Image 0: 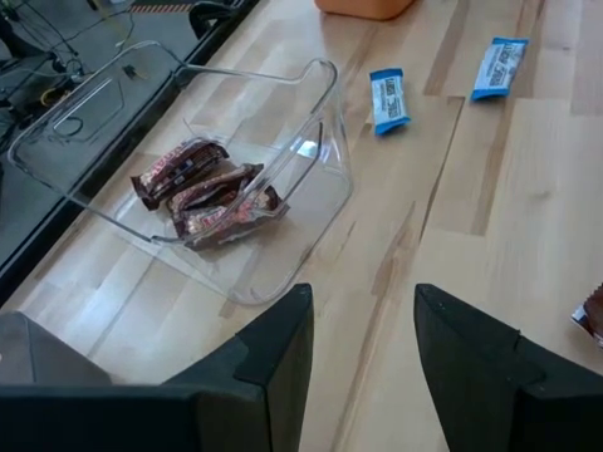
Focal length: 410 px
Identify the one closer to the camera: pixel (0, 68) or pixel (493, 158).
pixel (493, 158)

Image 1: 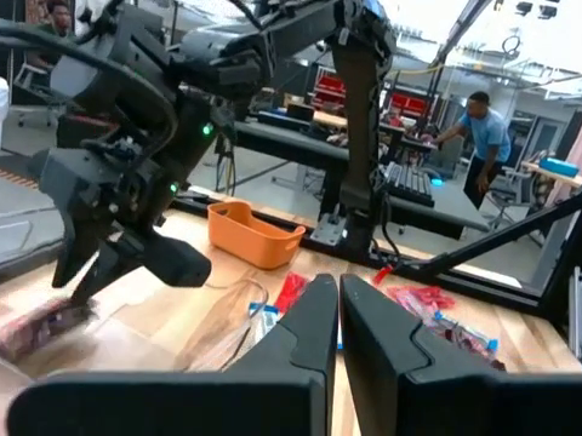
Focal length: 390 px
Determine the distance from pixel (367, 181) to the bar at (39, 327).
487 mm

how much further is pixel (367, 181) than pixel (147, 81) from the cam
356 mm

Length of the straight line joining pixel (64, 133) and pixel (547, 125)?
4917 mm

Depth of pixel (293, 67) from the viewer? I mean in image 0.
499 mm

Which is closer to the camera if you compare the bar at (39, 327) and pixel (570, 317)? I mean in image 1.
the bar at (39, 327)

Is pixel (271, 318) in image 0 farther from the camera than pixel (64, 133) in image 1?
nope

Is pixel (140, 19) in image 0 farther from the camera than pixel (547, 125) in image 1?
nope

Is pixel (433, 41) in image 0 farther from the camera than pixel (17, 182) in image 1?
nope

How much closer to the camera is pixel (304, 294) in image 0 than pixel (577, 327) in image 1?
502 mm

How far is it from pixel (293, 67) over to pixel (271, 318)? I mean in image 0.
467 mm

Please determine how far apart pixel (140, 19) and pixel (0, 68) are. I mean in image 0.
1100 mm

